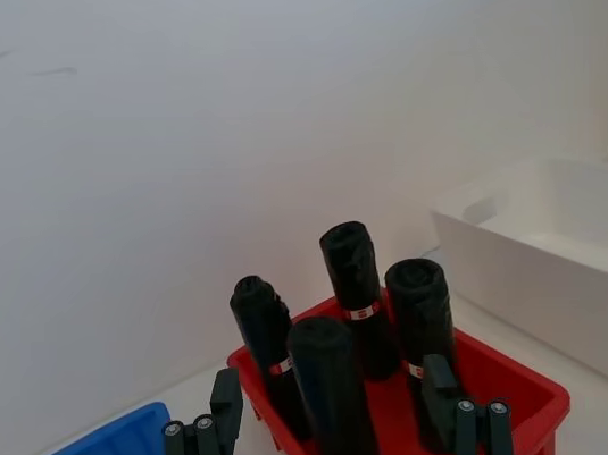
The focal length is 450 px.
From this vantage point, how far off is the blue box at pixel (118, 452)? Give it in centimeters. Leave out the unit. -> 37.9
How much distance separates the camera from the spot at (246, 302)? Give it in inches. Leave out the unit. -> 13.5
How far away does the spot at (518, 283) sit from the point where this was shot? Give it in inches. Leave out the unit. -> 16.7
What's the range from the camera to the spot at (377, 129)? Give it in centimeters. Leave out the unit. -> 56.0
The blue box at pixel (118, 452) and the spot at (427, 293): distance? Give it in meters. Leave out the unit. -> 0.294
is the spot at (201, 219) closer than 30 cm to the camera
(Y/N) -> N
